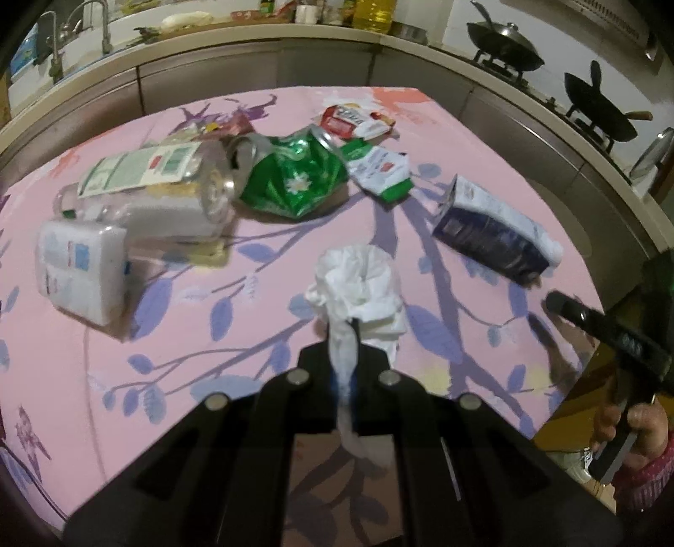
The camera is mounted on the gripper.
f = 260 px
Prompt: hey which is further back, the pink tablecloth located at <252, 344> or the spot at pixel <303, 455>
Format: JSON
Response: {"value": "pink tablecloth located at <252, 344>"}

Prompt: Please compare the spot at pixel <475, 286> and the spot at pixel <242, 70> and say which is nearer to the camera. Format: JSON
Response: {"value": "spot at pixel <475, 286>"}

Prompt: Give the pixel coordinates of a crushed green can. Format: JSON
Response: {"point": [294, 177]}

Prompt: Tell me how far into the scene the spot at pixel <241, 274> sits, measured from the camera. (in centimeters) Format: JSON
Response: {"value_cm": 16.9}

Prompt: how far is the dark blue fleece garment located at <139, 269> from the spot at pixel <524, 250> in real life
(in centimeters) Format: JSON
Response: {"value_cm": null}

